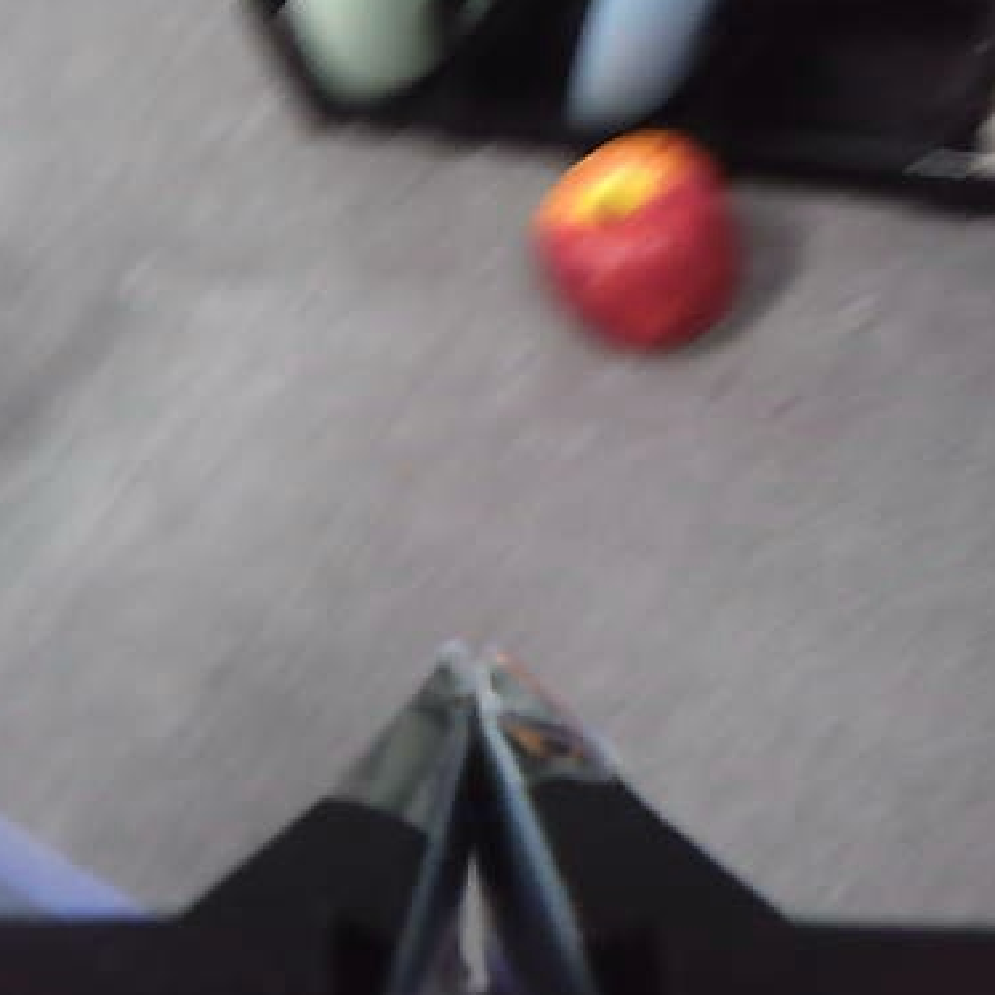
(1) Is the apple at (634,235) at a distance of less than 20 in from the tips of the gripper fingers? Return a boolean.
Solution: true
